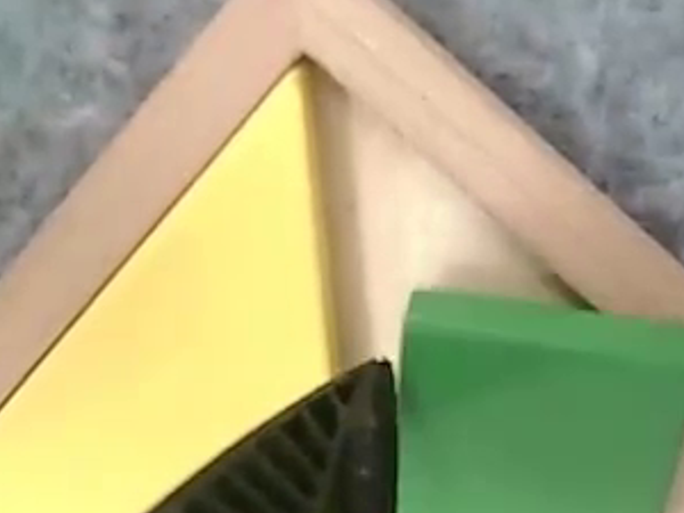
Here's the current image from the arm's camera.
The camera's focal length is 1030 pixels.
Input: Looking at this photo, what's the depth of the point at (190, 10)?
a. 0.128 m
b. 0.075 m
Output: a
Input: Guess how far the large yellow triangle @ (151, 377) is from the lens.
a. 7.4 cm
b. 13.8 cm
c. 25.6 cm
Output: b
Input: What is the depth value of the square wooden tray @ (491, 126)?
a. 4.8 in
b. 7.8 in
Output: a
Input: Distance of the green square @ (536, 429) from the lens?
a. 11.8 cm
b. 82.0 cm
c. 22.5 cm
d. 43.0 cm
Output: a
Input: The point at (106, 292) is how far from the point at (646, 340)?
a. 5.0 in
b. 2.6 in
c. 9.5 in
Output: b
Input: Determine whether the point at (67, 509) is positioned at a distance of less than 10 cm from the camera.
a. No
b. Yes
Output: a
